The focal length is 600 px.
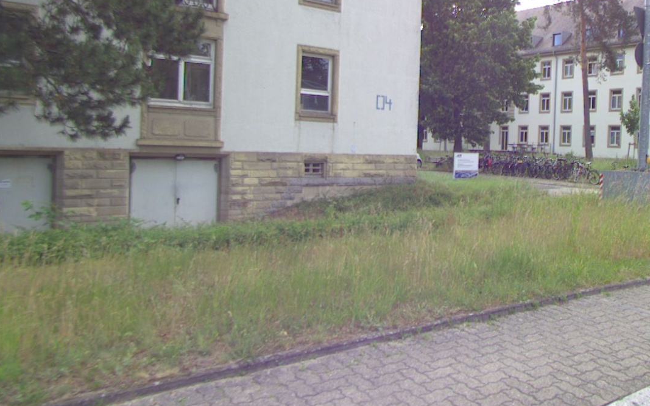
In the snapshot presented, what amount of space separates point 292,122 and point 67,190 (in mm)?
6351

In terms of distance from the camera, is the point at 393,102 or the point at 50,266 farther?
the point at 393,102

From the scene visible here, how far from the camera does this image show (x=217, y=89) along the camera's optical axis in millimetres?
17361

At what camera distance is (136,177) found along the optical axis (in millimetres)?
16931

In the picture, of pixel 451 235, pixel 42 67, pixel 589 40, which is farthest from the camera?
pixel 589 40

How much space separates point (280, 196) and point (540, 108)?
173 feet

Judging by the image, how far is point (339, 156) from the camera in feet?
64.5

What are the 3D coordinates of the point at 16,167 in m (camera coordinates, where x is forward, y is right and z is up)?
(15.57, -7.26, 0.87)

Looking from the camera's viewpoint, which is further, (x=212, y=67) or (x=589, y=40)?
(x=589, y=40)

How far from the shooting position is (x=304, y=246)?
7130mm

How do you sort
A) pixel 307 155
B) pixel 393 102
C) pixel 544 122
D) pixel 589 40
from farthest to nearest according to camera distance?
1. pixel 544 122
2. pixel 589 40
3. pixel 393 102
4. pixel 307 155

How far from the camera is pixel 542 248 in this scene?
6.28 m

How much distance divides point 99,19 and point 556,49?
5973 cm

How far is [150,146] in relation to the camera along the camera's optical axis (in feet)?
54.7

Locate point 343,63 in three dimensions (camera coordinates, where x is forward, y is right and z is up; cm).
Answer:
(1947, 63, 437)

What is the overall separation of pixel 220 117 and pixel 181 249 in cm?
1087

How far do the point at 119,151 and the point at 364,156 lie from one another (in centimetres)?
760

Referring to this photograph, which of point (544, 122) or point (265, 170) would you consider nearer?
point (265, 170)

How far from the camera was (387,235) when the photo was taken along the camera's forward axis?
781 cm

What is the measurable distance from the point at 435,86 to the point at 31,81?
2520cm

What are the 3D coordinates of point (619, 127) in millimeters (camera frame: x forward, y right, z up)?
(56113, 29058, 7057)

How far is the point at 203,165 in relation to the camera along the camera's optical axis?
703 inches

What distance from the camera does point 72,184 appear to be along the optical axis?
15815mm
